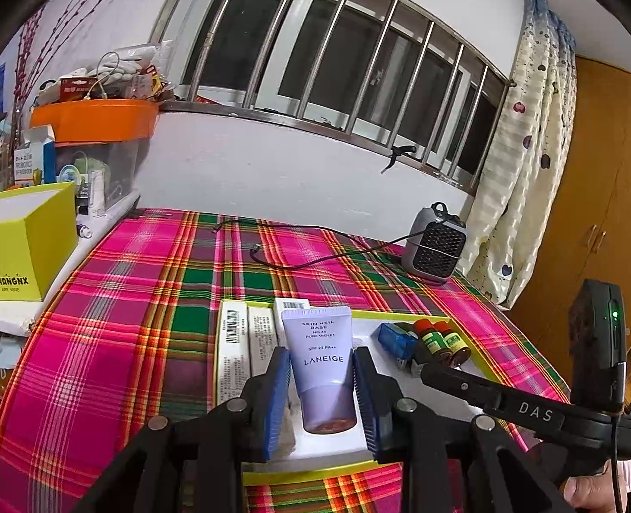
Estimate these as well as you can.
Tell me how far into the scene the point at (x=485, y=403) sits, measured from the camera. Answer in cm.

10.9 cm.

Which of the point at (x=503, y=190) and the point at (x=273, y=254) is the camera farther from?

The point at (x=503, y=190).

what is distance of the point at (x=496, y=348) to the camera
Answer in cm.

33.3 cm.

Does the point at (x=423, y=489) lie beyond 9 cm of the camera?

No.

Need the farther of the point at (x=359, y=94) and the point at (x=176, y=265) from the camera.

The point at (x=359, y=94).

If you measured straight from the point at (x=503, y=190) to the point at (x=273, y=254) with a ruler, what would you get (cm)?

81.8 cm.

